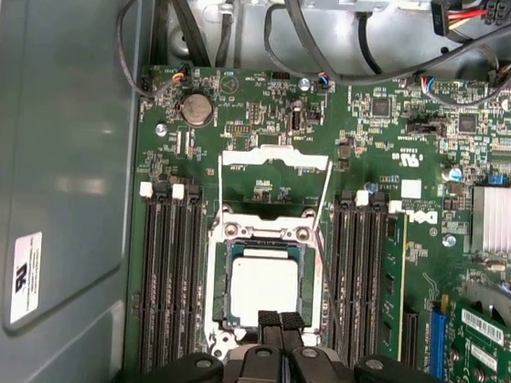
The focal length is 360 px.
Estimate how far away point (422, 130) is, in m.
0.233
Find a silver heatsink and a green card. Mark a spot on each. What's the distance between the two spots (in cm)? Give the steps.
Silver heatsink: pixel (505, 218), depth ≈ 22.6 cm
Green card: pixel (490, 337), depth ≈ 18.2 cm
Gap in the image plane ≈ 6.7 cm
Depth gap = 22.6 − 18.2 = 4.4 cm
Straight-line distance = √(gap in the image plane² + depth gap²) = √(6.7² + 4.4²) = 8.0 cm
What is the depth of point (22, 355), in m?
0.133
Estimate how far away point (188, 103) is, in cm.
23.8
